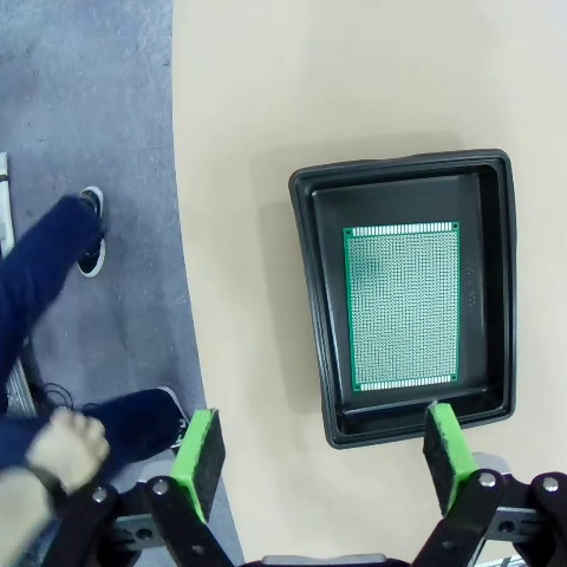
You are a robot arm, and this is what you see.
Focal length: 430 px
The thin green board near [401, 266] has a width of 7.8 cm.
